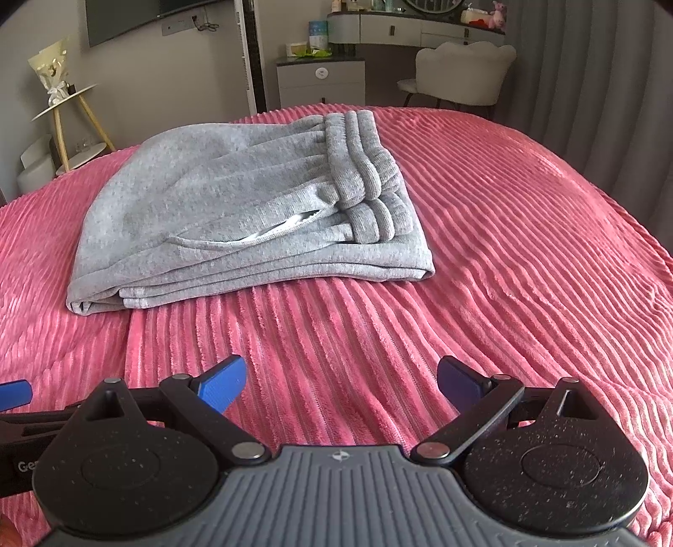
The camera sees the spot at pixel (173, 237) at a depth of 21.2 cm.
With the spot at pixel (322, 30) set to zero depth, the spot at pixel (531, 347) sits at -105.9 cm.
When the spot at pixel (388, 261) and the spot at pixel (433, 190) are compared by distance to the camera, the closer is the spot at pixel (388, 261).
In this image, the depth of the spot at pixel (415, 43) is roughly 114.2 cm.
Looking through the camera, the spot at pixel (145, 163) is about 28.7 cm away.
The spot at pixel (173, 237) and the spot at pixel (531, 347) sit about 28.5 cm from each other.
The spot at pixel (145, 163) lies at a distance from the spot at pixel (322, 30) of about 154.5 cm.
